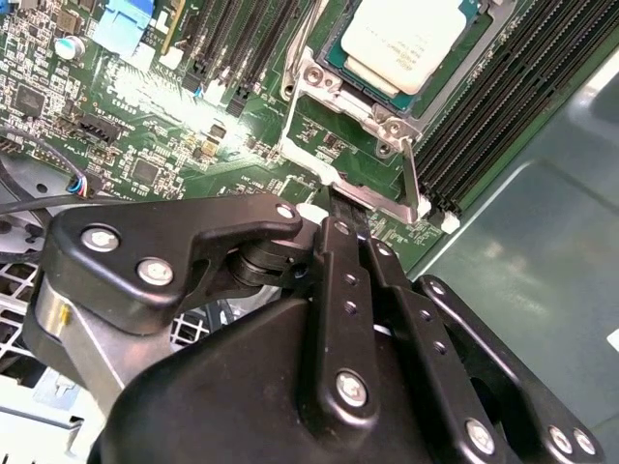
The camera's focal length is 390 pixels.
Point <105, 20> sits 0.157 m from the camera.
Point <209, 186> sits 0.204 m from the camera.
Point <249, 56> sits 0.168 m from the camera.
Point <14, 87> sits 0.174 m from the camera.
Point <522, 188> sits 0.191 m from the camera.
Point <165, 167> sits 0.198 m from the camera.
